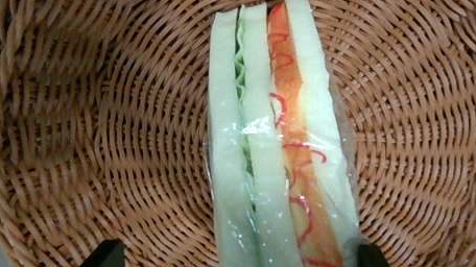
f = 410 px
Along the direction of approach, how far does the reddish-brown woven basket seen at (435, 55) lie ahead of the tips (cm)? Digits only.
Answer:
6.5
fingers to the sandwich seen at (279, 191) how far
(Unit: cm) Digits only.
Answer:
4.0
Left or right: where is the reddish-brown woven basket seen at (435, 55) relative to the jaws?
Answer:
right
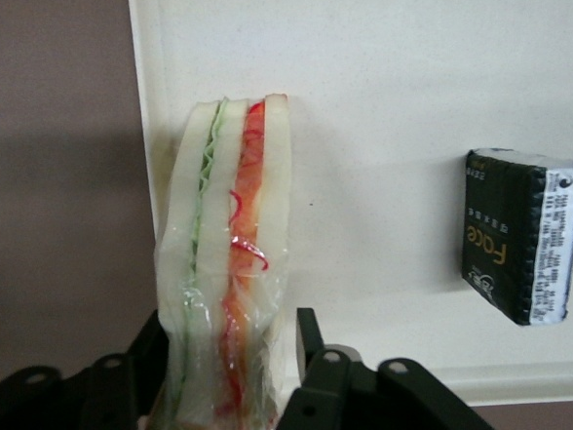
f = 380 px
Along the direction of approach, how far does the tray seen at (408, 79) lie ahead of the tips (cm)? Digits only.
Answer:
4.7
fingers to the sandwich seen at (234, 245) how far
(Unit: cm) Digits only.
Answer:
4.5
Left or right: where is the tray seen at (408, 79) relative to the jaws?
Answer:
right
